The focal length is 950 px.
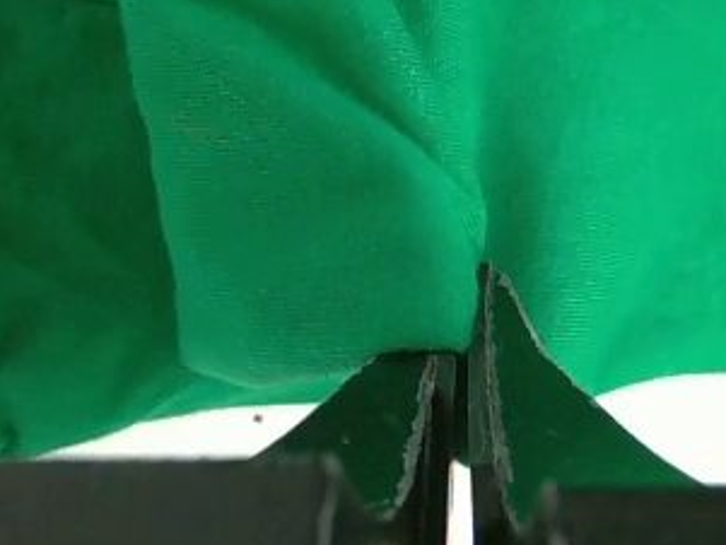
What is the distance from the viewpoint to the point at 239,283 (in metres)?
0.13

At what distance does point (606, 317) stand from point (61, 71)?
109mm

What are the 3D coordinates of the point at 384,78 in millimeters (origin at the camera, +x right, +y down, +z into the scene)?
(3, -26, 126)

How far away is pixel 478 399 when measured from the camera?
0.10 metres

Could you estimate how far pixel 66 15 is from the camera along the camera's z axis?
0.540ft

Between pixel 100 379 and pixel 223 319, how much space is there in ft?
0.18

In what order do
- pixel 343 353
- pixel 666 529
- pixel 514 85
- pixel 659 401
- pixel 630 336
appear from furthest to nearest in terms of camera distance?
pixel 659 401
pixel 630 336
pixel 514 85
pixel 343 353
pixel 666 529

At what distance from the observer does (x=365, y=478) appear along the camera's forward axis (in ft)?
0.25

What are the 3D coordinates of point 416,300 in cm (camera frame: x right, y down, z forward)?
(0.7, 0.3, 11.9)

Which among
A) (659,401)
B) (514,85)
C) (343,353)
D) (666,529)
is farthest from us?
(659,401)

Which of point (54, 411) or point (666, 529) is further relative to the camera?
point (54, 411)

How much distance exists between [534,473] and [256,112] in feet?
0.22

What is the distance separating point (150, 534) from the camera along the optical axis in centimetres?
3.5

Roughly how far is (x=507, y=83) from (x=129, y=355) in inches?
3.25

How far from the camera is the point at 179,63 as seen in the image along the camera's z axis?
0.408ft

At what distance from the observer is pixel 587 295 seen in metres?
0.17

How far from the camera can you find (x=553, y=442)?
82mm

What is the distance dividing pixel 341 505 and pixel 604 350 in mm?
157

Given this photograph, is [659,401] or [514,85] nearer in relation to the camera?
[514,85]

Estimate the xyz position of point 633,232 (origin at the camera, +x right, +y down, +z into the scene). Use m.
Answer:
(0.053, -0.008, 0.182)

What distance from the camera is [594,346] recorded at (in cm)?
18.3

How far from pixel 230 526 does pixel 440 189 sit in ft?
0.31

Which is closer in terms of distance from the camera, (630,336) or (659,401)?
(630,336)
